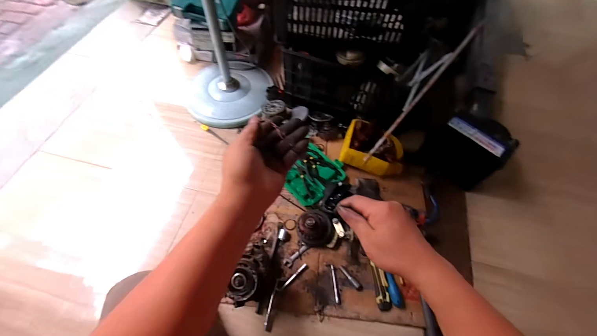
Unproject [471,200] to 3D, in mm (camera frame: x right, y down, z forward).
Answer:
(718, 136, 1061)

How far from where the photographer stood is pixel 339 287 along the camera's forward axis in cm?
77.1

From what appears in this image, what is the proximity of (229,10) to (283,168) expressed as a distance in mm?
1030

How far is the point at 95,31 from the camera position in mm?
1479

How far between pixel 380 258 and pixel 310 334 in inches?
22.08

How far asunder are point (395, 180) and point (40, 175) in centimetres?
139.7

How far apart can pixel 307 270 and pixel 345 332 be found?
0.632 ft

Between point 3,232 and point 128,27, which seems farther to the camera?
point 128,27

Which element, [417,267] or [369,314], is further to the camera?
[369,314]

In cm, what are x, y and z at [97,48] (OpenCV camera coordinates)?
(-111.1, -65.8, 140.8)

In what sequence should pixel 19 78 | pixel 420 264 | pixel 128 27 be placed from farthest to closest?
pixel 128 27, pixel 19 78, pixel 420 264

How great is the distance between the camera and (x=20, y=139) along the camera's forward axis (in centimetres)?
106.2

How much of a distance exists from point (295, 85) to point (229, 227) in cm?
85.9

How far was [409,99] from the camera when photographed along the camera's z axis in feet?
2.447

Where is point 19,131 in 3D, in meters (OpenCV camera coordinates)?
(-1.164, -0.152, 1.065)

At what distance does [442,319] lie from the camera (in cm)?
27.7

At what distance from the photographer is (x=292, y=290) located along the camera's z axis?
0.763 m

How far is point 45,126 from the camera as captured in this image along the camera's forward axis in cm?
112.2

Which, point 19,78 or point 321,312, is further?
point 19,78

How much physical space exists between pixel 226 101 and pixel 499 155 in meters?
1.035

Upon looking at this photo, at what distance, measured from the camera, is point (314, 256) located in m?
0.815

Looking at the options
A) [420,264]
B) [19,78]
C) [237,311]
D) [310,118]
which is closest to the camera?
[420,264]

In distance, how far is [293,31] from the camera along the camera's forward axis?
0.895 meters
